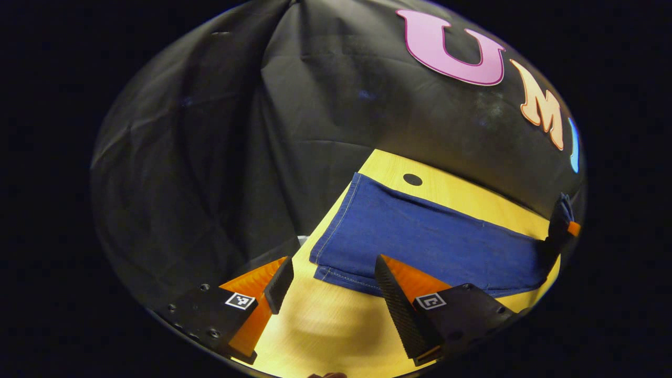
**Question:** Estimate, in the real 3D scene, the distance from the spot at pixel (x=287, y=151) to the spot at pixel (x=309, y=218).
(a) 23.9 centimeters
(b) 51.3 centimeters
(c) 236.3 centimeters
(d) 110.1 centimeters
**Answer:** (a)

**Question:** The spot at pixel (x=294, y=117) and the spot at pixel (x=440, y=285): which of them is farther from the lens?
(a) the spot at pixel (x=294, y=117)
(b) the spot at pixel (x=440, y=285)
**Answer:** (a)

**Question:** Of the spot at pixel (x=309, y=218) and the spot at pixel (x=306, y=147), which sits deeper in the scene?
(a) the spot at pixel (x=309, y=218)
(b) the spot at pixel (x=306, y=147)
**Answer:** (a)

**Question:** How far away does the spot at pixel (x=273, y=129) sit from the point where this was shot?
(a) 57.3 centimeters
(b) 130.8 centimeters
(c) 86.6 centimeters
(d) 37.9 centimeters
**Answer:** (d)

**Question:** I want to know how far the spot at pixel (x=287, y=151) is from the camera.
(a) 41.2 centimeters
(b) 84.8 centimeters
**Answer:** (a)

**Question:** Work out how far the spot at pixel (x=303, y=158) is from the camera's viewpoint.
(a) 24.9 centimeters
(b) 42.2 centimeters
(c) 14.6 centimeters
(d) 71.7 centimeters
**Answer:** (b)

